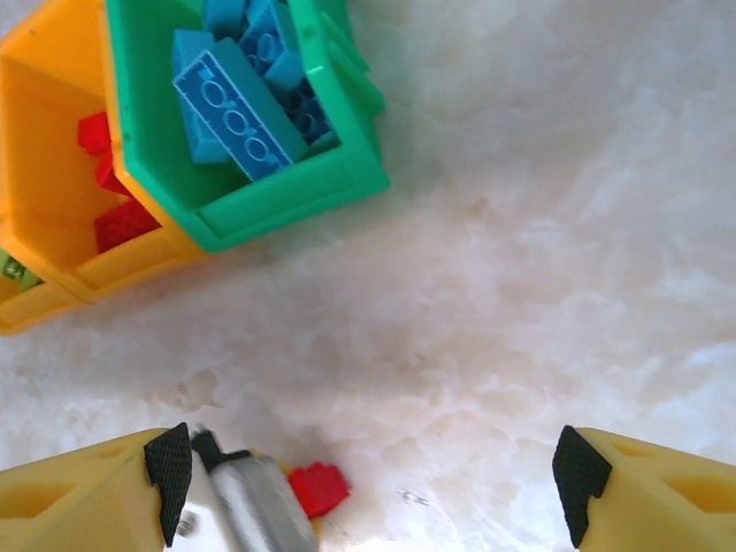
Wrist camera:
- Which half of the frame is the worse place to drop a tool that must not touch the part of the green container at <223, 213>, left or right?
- Left.
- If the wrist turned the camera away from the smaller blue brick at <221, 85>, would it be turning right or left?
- Right.
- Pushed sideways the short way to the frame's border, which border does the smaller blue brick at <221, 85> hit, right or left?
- Left.
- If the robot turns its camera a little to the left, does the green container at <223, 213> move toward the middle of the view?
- Yes.
